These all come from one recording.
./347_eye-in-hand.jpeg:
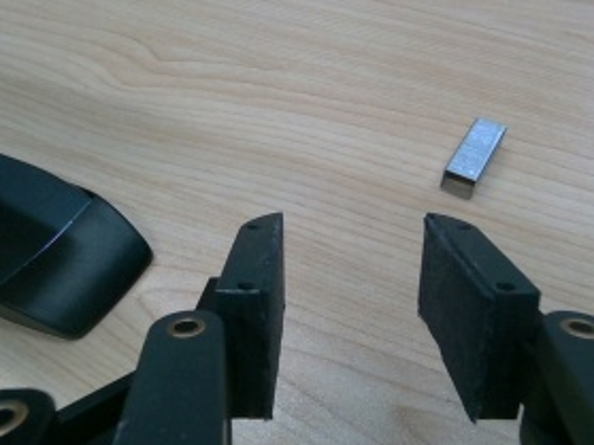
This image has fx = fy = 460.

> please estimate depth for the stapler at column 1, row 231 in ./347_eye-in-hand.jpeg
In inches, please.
6.2 in.
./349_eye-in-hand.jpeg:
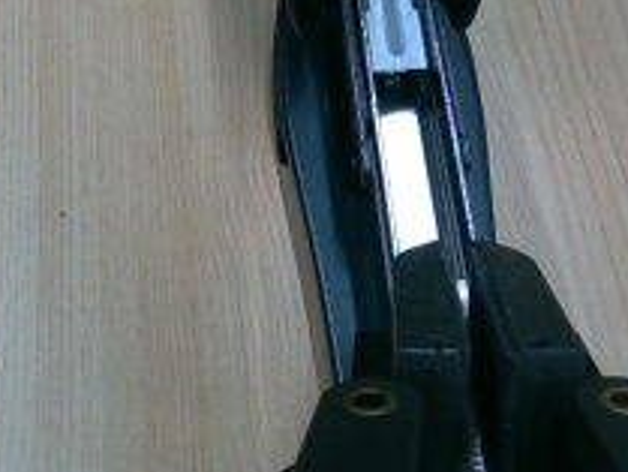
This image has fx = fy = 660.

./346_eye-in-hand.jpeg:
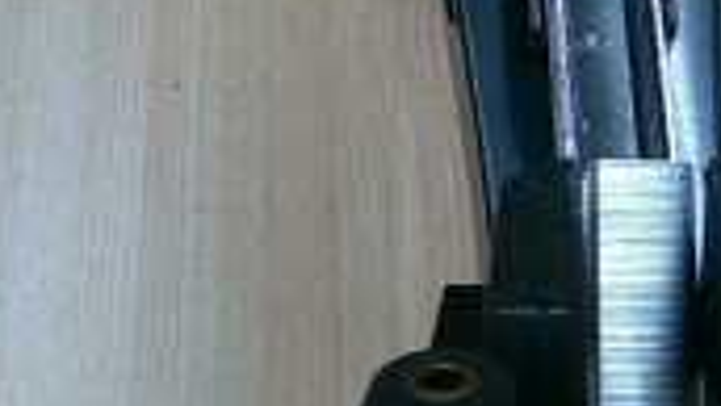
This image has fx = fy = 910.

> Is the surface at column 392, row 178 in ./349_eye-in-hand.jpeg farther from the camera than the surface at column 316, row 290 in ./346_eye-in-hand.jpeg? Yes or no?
No.
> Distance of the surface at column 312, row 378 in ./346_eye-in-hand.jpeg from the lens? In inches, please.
6.5 in.
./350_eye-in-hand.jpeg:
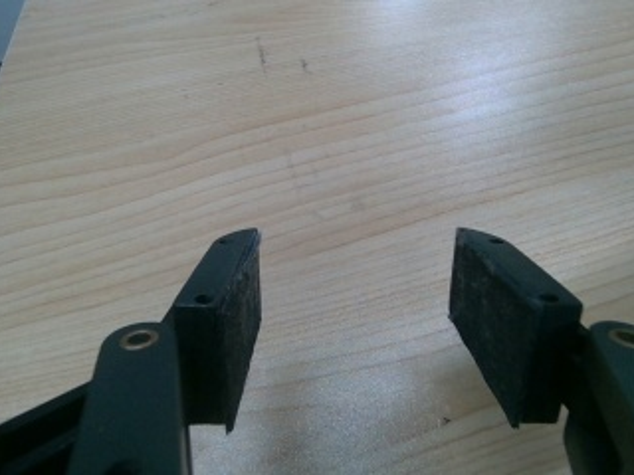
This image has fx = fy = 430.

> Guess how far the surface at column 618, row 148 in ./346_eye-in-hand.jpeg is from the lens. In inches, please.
4.9 in.
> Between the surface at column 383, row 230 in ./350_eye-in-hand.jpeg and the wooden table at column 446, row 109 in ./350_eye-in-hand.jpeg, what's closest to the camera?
The surface at column 383, row 230 in ./350_eye-in-hand.jpeg.
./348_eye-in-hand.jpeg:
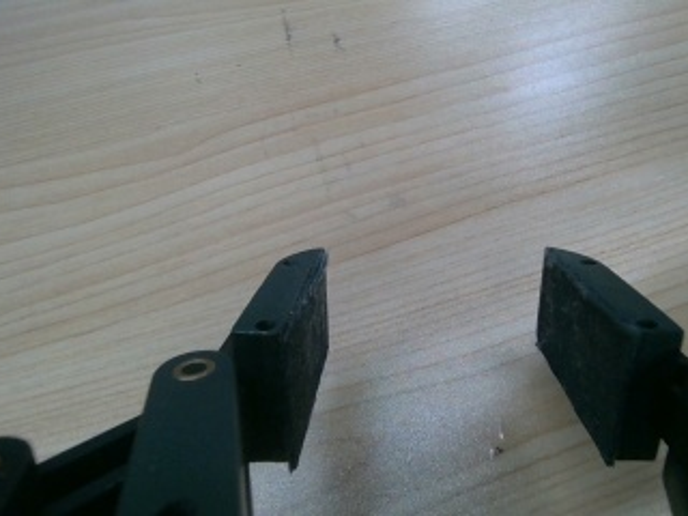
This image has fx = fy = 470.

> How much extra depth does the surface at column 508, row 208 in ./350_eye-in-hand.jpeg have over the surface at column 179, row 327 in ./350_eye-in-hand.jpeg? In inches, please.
3.5 in.
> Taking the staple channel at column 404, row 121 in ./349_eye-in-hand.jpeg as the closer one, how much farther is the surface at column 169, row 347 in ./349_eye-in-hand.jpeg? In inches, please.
1.1 in.
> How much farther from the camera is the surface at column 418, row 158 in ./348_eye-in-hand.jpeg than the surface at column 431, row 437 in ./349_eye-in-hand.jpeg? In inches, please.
3.5 in.
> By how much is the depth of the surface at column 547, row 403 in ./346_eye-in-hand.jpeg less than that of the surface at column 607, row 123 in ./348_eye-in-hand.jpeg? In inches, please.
3.4 in.
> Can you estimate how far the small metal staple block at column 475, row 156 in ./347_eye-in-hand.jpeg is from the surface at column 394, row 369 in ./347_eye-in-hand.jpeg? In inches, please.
3.4 in.
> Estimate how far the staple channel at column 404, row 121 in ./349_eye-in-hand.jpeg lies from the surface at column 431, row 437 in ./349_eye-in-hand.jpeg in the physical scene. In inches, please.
2.8 in.
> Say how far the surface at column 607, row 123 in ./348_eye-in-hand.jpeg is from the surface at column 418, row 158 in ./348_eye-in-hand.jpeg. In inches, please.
2.8 in.
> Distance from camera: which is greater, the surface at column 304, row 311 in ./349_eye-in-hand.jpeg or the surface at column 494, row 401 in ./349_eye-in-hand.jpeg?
The surface at column 304, row 311 in ./349_eye-in-hand.jpeg.
